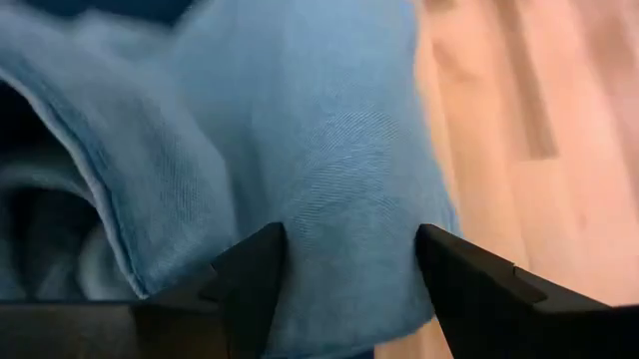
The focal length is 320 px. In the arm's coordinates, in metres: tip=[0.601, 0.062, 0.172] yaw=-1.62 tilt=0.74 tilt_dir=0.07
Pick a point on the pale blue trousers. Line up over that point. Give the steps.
Pale blue trousers: at (319, 159)
Going straight down, the gripper lands at: (352, 239)
Error right in the image ≈ -0.010 m
Error up in the image ≈ 0.027 m
Image right, in the arm's axes = (cos(yaw), sin(yaw)) = (cos(-1.62), sin(-1.62)) = (-0.049, -0.999)
Image up, in the arm's axes = (-sin(yaw), cos(yaw)) = (0.999, -0.049)
Move = error right * image right + error up * image up = -0.010 * (-0.049, -0.999) + 0.027 * (0.999, -0.049) = (0.027, 0.009) m
Target = tip + move = (0.601, 0.062) + (0.027, 0.009) = (0.628, 0.071) m
Length of the move = sqrt(0.027^2 + 0.009^2) = 0.028 m
Lined up already (within 0.02 m)? 0.028 >= 0.02, so no
